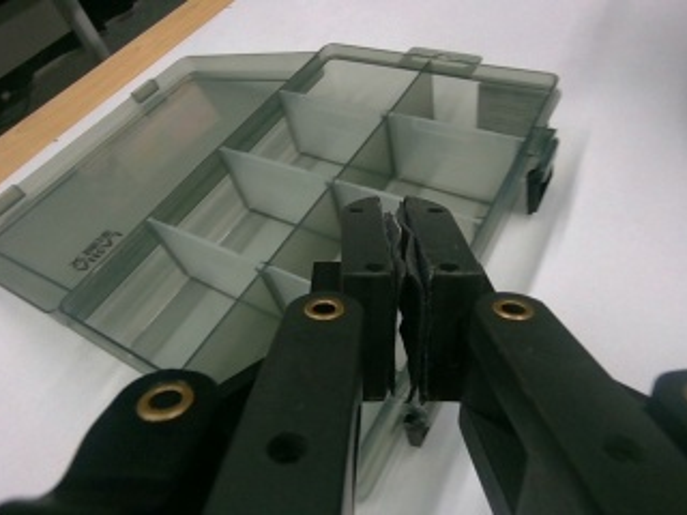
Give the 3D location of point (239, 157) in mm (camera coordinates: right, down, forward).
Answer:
(-48, -46, 217)

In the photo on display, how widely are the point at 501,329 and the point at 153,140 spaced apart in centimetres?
29.0

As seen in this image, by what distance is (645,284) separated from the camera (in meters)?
0.184

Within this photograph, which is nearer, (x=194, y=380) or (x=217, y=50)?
(x=194, y=380)

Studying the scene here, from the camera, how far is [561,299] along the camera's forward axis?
0.187 meters

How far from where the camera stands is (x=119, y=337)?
21.2 centimetres

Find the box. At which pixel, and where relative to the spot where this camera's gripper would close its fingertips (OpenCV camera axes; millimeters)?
(230, 204), offset (-67, -23, 136)

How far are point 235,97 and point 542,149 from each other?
0.207m

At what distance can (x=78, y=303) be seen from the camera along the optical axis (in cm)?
18.2

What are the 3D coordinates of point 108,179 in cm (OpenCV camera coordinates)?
(-14.3, -4.8, 28.8)

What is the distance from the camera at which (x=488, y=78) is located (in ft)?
0.755

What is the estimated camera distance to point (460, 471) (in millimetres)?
154

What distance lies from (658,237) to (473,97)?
110mm

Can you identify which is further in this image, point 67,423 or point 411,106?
point 411,106

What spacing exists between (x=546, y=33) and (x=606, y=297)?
0.214 metres

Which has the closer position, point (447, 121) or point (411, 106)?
point (411, 106)

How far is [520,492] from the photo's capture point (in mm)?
65

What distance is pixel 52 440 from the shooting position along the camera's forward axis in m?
0.190
